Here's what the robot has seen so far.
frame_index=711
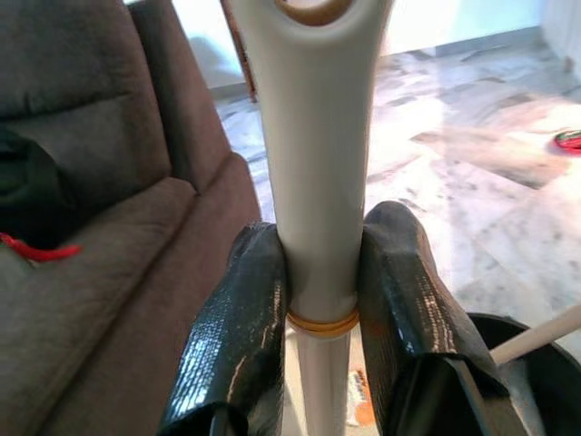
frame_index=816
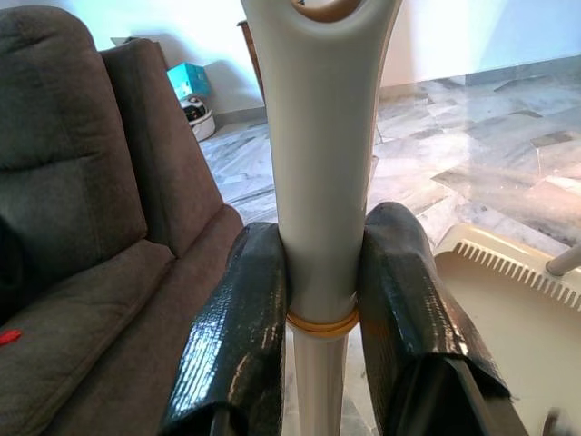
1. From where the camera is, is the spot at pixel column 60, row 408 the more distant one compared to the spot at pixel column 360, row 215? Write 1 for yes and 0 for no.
1
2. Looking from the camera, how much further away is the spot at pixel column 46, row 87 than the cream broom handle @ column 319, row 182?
42.6 cm
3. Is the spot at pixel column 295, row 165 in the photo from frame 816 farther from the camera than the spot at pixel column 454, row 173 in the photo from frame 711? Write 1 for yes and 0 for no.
0
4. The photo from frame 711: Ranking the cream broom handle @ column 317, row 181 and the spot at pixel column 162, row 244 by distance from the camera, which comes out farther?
The spot at pixel column 162, row 244
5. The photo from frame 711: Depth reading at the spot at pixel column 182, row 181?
75.5 cm
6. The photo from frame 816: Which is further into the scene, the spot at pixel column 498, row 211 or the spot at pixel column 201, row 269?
The spot at pixel column 498, row 211
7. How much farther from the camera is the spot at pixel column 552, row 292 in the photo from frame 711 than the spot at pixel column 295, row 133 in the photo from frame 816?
78.4 cm
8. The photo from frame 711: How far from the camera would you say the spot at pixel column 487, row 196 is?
116.0 cm
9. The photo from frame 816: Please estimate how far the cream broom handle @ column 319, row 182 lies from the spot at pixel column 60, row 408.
55.0 cm
